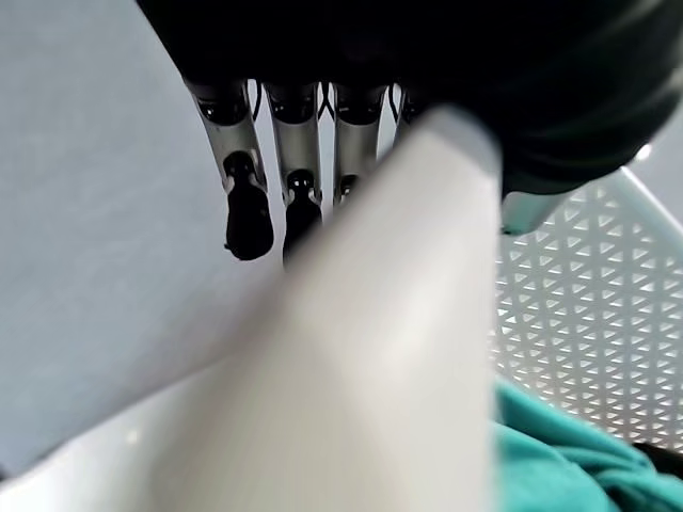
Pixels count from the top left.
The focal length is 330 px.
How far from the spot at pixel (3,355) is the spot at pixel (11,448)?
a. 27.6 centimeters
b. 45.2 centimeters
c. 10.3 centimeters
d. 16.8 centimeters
d
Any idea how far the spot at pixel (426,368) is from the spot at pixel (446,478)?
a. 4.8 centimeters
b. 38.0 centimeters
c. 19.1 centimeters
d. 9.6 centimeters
a
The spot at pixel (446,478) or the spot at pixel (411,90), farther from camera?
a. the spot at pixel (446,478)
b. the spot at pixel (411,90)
a
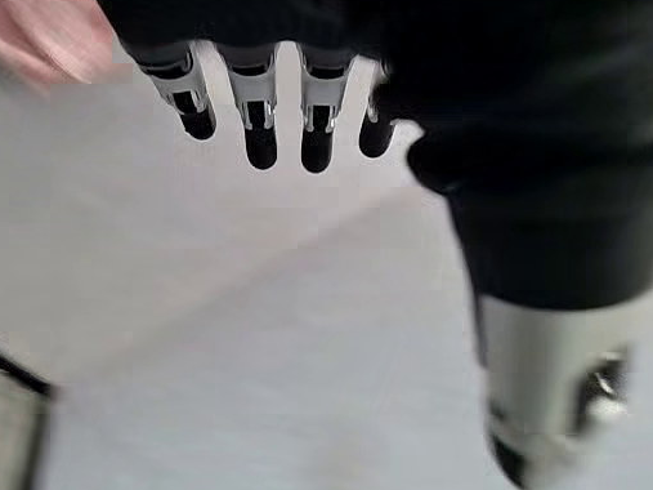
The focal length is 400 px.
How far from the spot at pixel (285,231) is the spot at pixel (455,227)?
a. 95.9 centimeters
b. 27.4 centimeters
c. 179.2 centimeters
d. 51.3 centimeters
a
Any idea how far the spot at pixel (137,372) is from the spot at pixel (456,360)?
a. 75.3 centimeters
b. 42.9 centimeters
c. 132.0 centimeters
a
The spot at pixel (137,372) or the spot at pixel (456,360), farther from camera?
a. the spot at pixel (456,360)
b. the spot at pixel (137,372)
b
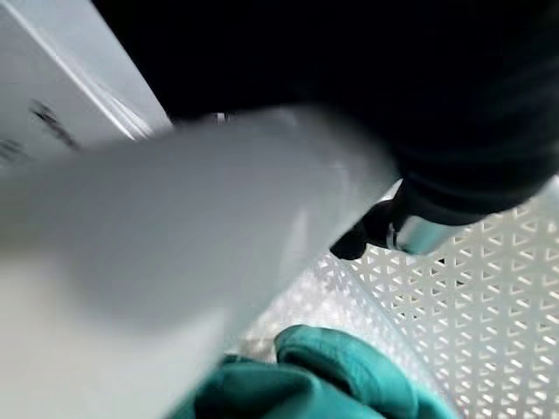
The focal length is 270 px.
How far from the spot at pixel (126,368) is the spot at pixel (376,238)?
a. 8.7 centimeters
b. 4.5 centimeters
a
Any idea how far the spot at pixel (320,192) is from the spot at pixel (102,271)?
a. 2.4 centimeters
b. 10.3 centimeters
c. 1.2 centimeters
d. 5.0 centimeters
d
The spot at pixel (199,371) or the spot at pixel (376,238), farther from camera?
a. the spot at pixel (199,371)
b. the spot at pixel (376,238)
b
